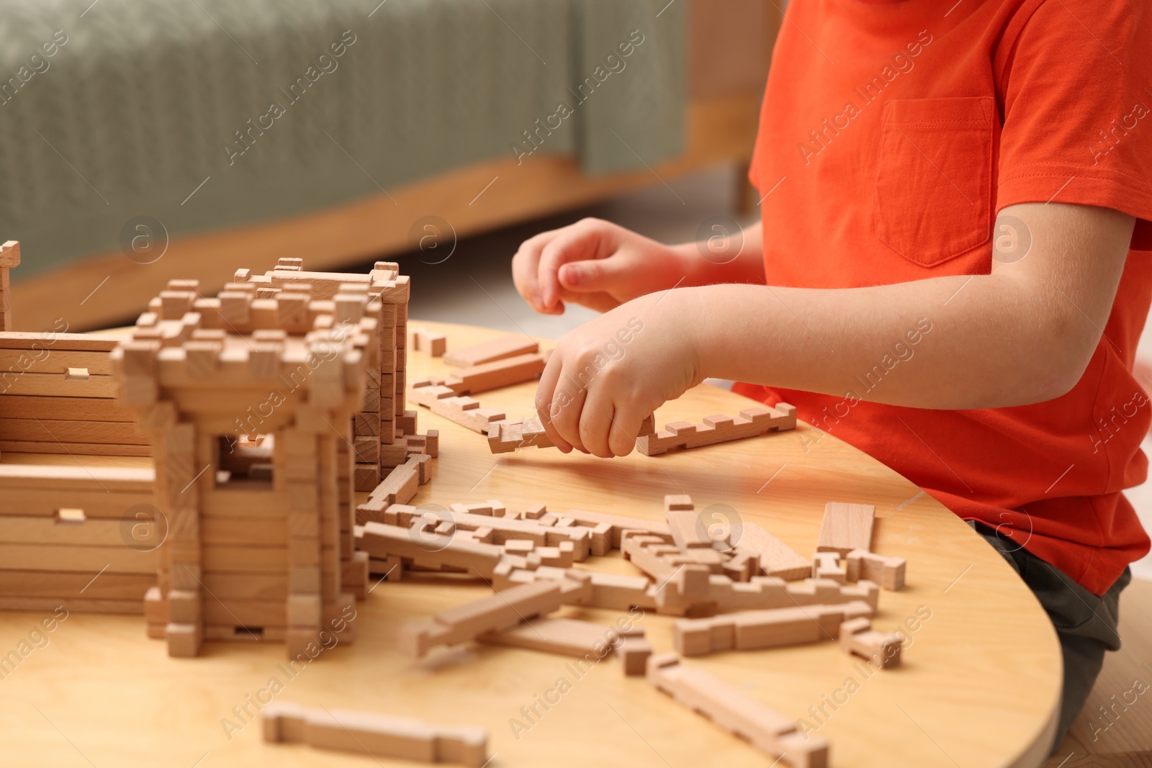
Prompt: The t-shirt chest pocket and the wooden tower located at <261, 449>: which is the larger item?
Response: the wooden tower

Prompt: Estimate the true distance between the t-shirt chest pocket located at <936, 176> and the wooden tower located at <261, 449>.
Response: 41.2 centimeters

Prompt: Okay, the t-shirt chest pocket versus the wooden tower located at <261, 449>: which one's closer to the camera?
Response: the wooden tower

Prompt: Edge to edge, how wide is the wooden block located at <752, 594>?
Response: 1.3 centimeters

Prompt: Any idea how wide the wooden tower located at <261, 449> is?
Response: 10.5 centimeters

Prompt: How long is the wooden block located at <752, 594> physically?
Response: 9.6 centimeters

